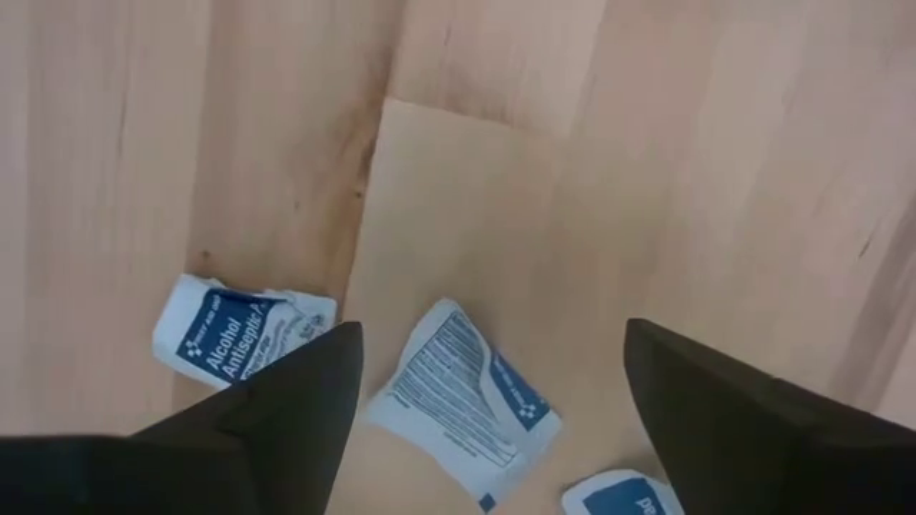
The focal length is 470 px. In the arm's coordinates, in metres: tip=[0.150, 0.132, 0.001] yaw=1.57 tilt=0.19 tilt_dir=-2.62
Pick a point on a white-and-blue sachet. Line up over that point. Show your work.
White-and-blue sachet: pixel (461, 404)
Where the gripper would land: (501, 318)
Error right in the picture ≈ -0.011 m
Error up in the picture ≈ -0.025 m
Picture right, in the arm's axes = (cos(yaw), sin(yaw)) = (cos(1.57), sin(1.57)) = (0.001, 1.000)
Picture up, in the arm's axes = (-sin(yaw), cos(yaw)) = (-1.000, 0.001)
Move = error right · picture right + error up · picture up = -0.011 · (0.001, 1.000) + (-0.025) · (-1.000, 0.001) = (0.025, -0.011) m
New position = tip + move = (0.150, 0.132) + (0.025, -0.011) = (0.175, 0.121) m
Distance to move = √(0.025² + (-0.011)²) = 0.027 m
Lined up already (within 0.02 m)? 0.027 ≥ 0.02, so no
